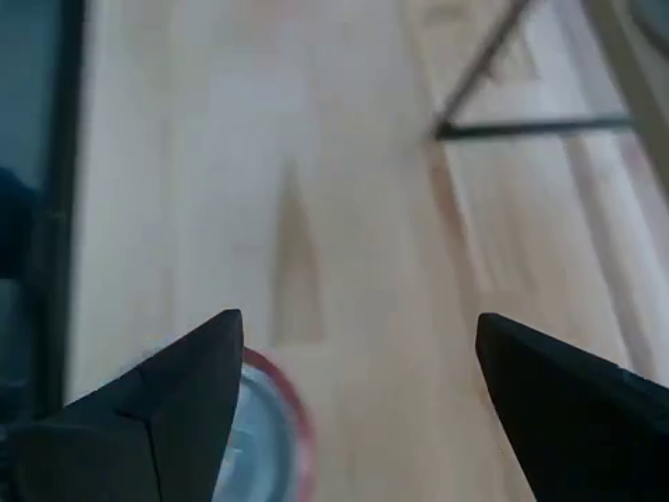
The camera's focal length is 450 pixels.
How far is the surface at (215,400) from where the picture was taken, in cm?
The depth is 8cm.
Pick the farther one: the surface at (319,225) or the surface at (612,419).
The surface at (319,225) is the more distant one.
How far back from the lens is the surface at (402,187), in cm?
I'd estimate 29cm.
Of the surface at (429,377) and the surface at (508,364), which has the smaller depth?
The nearer one is the surface at (508,364).
